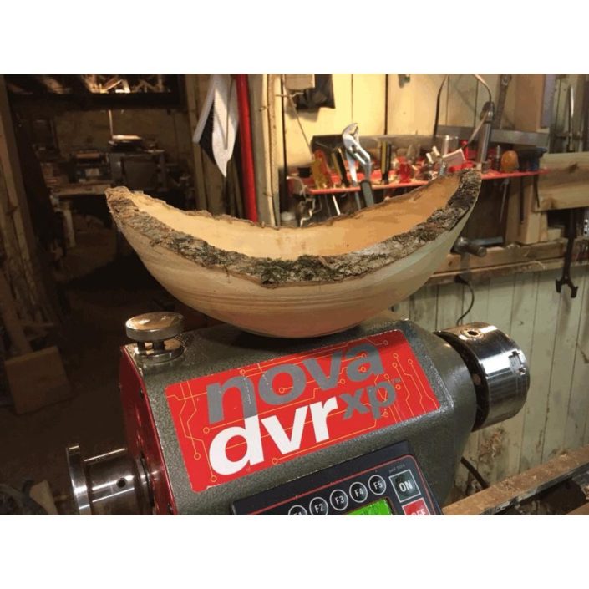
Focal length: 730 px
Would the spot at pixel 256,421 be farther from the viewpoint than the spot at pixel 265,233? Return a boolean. false
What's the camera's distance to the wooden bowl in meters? 0.659
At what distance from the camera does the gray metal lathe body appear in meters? 0.740
